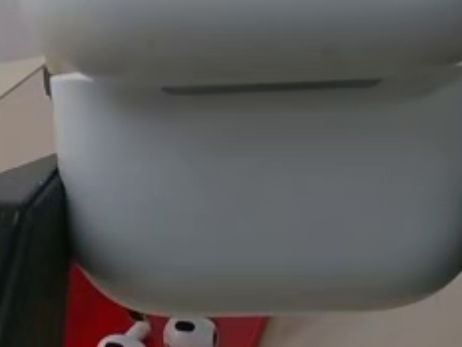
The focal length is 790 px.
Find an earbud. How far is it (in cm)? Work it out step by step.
Pixel: (190, 336)
Opposite edges: (164, 338), (218, 338)
Size in the image = 218 − 164 = 54 px
Actual size ≈ 1.7 cm
Distance from the camera = focal length × actual size / size in the image = 790 × 1.7 / 54 = 24.9 cm
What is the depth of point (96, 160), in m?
0.09
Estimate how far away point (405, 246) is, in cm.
8.5
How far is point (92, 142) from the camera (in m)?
0.09
